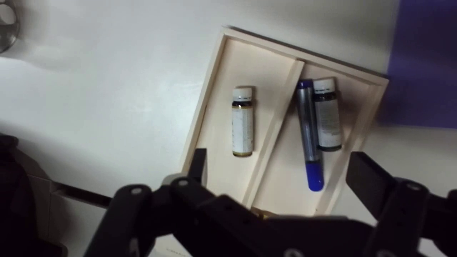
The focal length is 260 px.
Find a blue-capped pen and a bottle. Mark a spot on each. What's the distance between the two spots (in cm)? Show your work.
Blue-capped pen: pixel (307, 129), depth ≈ 29.3 cm
Bottle: pixel (327, 116), depth ≈ 28.3 cm
Offset in the image plane ≈ 2.3 cm
Depth offset = 29.3 − 28.3 = 1.0 cm
Total distance = √(offset in the image plane² + depth offset²) = √(2.3² + 1.0²) = 2.5 cm
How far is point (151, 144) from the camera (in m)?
0.342
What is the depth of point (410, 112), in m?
0.292
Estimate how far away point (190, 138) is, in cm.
31.8
